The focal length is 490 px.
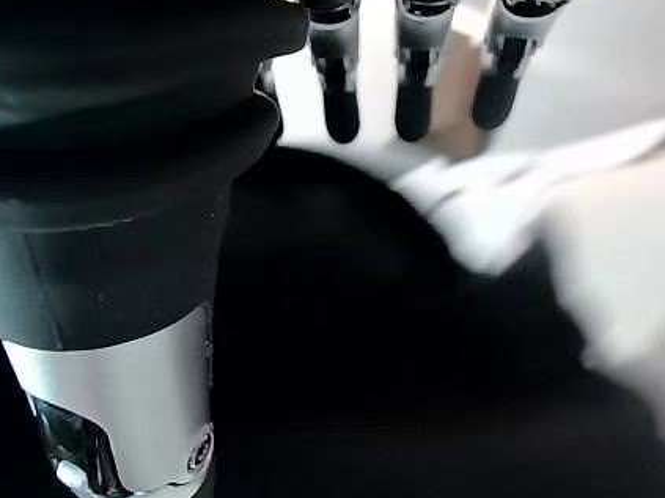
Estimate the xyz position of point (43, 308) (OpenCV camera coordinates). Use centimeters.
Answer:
(-3.7, 0.8, 6.5)

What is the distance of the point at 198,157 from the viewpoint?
0.203 feet

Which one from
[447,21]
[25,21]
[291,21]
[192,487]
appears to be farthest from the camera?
[447,21]

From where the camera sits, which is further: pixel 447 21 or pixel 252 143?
pixel 447 21

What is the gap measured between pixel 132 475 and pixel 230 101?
64mm

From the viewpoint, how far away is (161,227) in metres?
0.06

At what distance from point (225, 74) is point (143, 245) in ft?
0.08

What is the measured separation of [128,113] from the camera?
5.6 cm

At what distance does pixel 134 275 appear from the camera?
6.6cm

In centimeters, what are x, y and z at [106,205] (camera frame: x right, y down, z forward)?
(-2.5, -0.5, 5.7)

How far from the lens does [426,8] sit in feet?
0.45

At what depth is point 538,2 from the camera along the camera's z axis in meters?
0.12

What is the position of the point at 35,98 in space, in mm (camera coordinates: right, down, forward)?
(-30, -15, 51)

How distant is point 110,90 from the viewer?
5.2 cm

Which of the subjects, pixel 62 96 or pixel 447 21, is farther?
pixel 447 21

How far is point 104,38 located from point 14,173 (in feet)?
0.06

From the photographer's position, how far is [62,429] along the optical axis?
7.6 centimetres

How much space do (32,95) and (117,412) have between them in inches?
1.89

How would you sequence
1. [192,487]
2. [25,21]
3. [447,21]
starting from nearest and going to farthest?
[25,21], [192,487], [447,21]

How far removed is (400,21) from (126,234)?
0.392 feet

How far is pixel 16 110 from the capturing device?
0.173 ft

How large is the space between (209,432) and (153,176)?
0.178 ft
